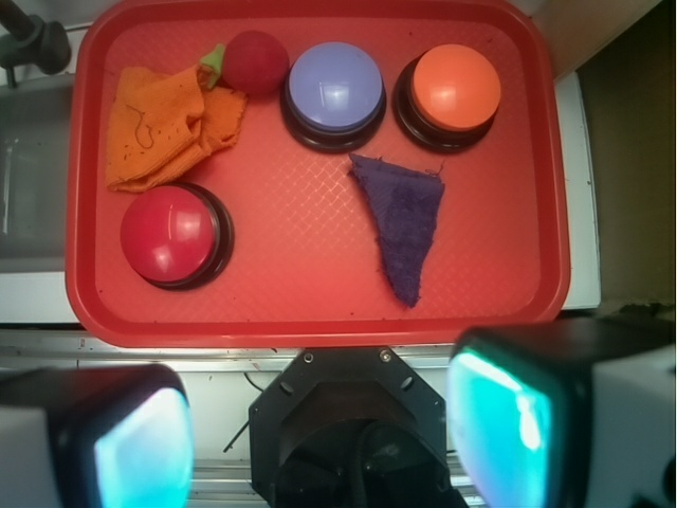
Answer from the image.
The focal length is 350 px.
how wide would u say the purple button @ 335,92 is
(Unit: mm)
Probably around 82 millimetres.
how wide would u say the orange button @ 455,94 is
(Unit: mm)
Probably around 76 millimetres.
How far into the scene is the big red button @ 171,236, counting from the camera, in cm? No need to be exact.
It's roughly 27 centimetres from the lens.
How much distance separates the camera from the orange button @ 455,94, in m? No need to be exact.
Depth: 0.28 metres.
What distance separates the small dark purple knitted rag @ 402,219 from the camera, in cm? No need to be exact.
Estimated at 30 centimetres.
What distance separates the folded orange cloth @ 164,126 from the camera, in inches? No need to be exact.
11 inches from the camera.
